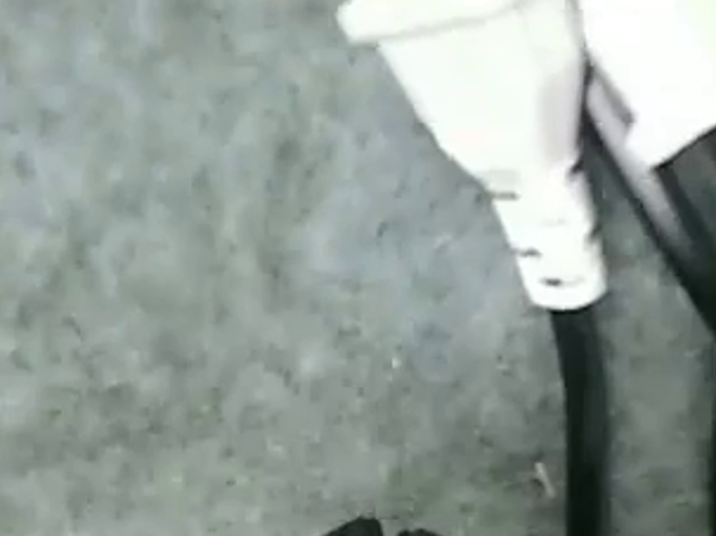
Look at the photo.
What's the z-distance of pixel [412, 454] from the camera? 0.126 m
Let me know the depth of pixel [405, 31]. 0.105 m
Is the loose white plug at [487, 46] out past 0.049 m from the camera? Yes
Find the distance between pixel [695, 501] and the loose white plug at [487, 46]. 0.062 m
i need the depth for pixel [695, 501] 0.126 m
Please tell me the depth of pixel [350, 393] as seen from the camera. 0.125 m
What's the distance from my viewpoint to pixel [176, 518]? 0.128 m
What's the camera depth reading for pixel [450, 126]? 0.109 m
